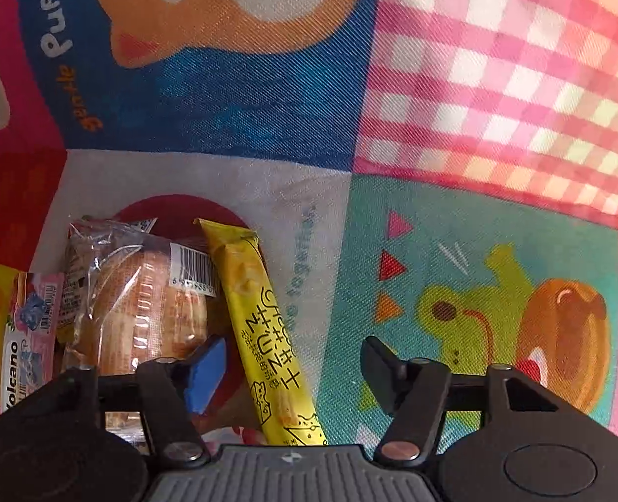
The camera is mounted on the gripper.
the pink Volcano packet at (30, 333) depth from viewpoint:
16.2cm.
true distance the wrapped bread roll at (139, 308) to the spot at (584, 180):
25.5cm.
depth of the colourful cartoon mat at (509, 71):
13.7cm.
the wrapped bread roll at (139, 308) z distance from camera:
13.9cm.
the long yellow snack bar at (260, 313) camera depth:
16.5cm.
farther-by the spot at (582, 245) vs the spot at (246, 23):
5.4cm.
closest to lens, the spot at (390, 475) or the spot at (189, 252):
The spot at (390, 475).
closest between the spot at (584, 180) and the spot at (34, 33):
The spot at (34, 33).
